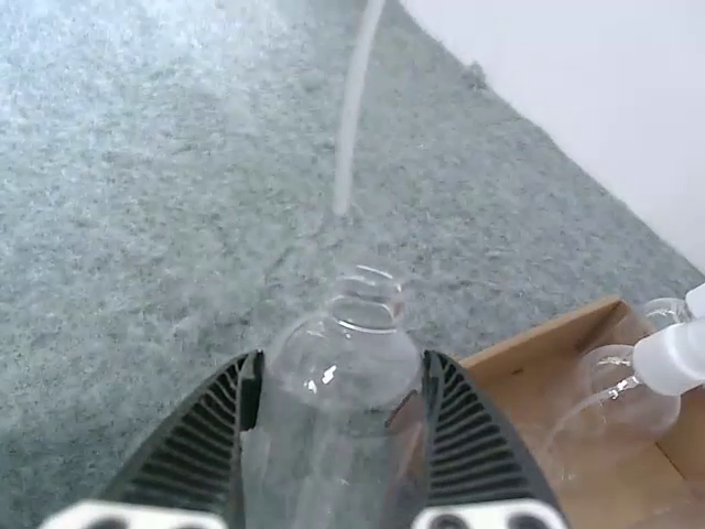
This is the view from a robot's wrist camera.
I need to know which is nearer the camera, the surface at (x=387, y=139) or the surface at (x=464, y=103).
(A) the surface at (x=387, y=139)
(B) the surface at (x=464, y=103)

(A)

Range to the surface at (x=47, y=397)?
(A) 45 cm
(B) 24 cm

(B)

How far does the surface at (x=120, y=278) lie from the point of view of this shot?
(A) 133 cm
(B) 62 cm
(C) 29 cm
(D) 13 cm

(C)

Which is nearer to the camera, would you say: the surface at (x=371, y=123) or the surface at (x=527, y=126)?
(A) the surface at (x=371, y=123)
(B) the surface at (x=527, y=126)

(A)

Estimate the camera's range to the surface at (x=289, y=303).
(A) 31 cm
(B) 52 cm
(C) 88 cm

(A)

